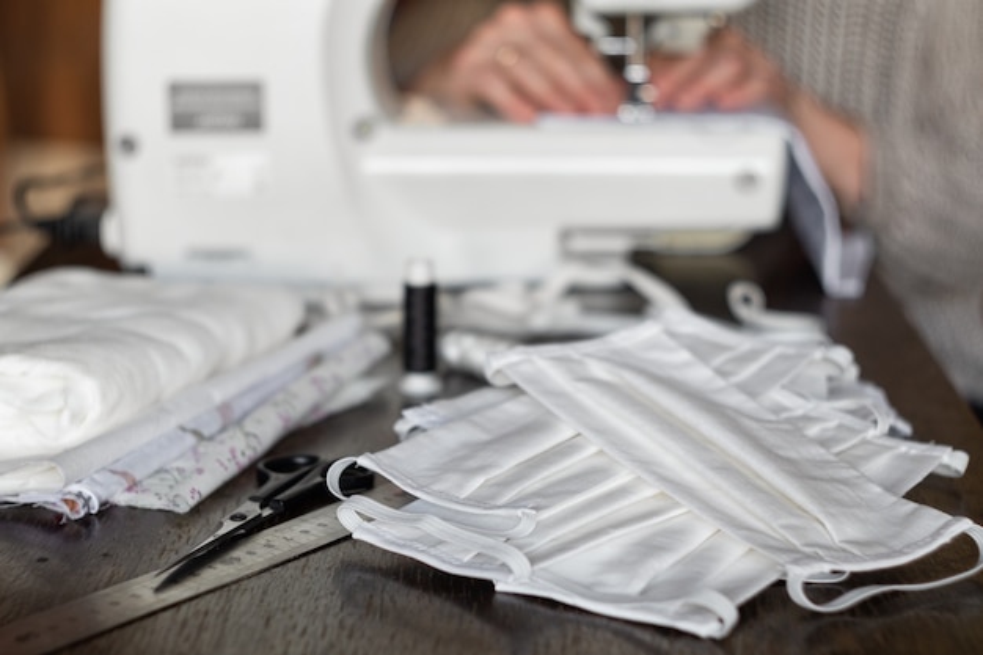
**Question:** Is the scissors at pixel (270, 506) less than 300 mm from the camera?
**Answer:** no

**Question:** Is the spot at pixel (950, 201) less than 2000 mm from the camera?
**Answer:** yes

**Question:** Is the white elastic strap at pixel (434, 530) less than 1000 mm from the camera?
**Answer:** yes

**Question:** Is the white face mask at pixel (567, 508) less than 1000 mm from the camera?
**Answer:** yes

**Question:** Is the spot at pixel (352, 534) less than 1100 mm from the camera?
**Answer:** yes

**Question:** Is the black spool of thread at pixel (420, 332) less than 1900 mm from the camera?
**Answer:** yes

